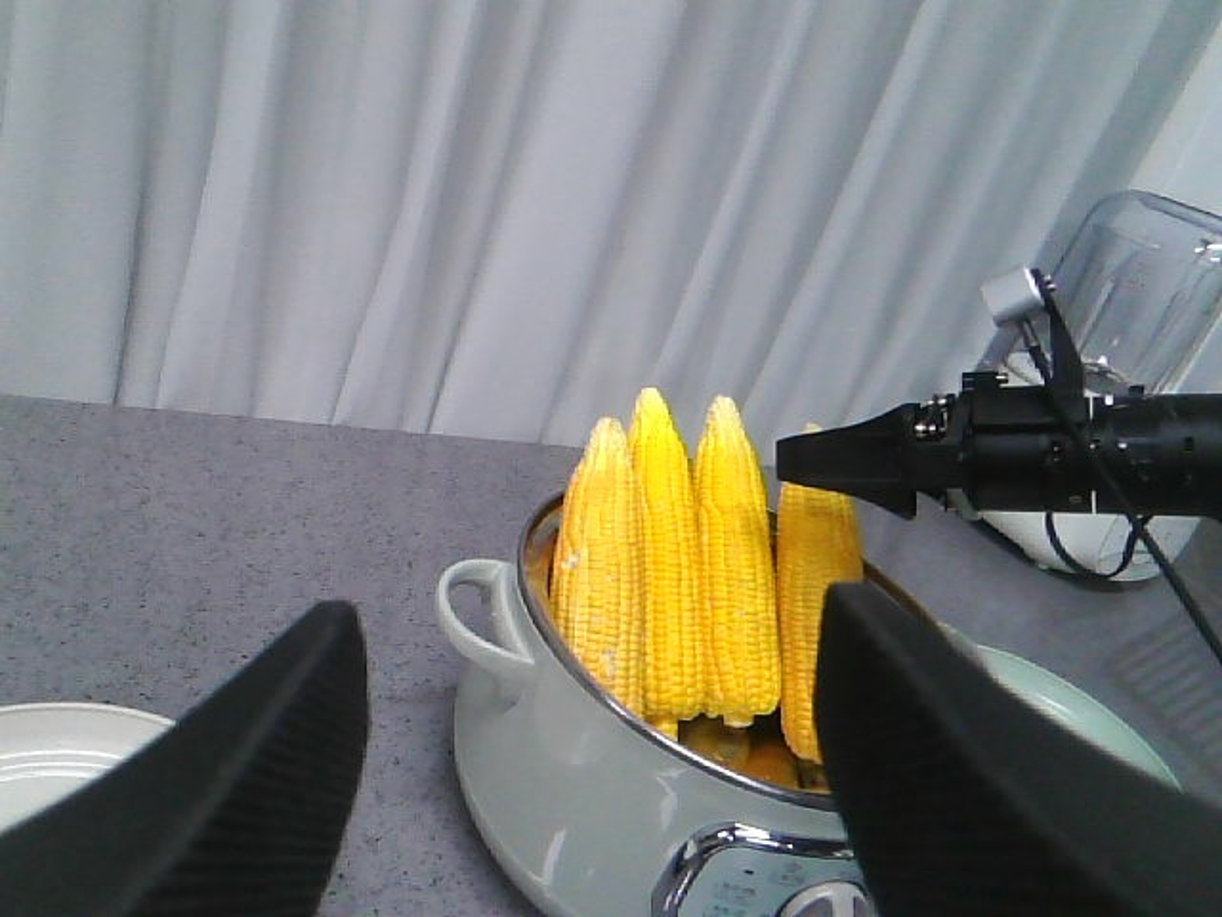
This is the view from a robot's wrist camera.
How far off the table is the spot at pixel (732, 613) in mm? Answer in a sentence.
Measured up from the table, the spot at pixel (732, 613) is at 115 mm.
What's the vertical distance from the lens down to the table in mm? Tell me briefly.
The lens's height over the table is 386 mm.
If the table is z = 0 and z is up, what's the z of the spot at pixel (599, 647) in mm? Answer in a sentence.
Measured up from the table, the spot at pixel (599, 647) is at 113 mm.
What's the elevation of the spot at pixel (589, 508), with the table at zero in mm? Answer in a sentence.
Relative to the table, the height of the spot at pixel (589, 508) is 155 mm.
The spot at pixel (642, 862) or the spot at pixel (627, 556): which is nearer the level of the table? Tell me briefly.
The one that's lower is the spot at pixel (642, 862).
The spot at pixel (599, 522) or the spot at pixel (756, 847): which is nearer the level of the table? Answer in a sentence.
Of the spot at pixel (599, 522) and the spot at pixel (756, 847), the spot at pixel (756, 847) is lower.
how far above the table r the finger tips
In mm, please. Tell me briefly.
The fingertips are 312 mm off the table.
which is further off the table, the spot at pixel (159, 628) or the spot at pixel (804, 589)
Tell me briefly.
The one that's higher is the spot at pixel (804, 589).
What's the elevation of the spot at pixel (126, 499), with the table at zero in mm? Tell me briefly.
The spot at pixel (126, 499) is 0 mm above the table.
